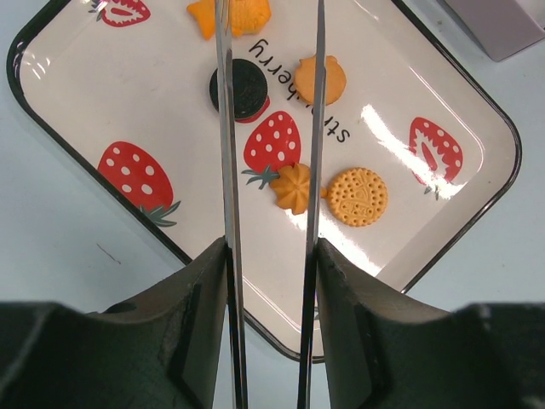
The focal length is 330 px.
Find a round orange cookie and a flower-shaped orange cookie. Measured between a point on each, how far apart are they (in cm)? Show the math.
Round orange cookie: at (356, 192), depth ≈ 26.8 cm
Flower-shaped orange cookie: at (292, 187), depth ≈ 26.4 cm
Gap in the image plane ≈ 5.2 cm
Depth gap = 26.8 - 26.4 = 0.4 cm
Straight-line distance = √(gap in the image plane² + depth gap²) = √(5.2² + 0.4²) = 5.2 cm
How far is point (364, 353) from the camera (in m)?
0.066
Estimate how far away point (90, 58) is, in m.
0.261
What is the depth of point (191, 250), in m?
0.273
